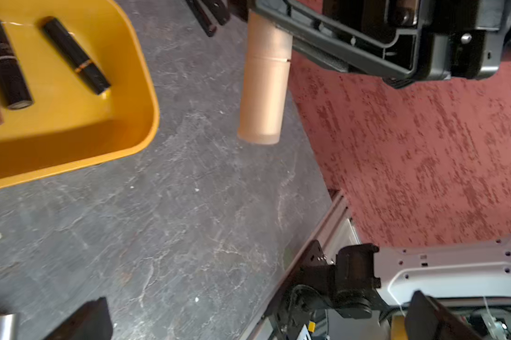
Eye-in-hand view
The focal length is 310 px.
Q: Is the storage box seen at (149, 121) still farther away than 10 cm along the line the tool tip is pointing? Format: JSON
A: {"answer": true}
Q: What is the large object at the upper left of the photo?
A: A yellow tray
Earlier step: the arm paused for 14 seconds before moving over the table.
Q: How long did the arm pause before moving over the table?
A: The arm paused for 14 seconds.
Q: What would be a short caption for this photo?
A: Robot workspace with cosmetic tubes
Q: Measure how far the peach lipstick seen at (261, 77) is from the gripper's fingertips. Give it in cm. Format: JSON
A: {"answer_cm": 8.8}
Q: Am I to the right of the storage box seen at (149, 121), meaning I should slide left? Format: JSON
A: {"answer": true}
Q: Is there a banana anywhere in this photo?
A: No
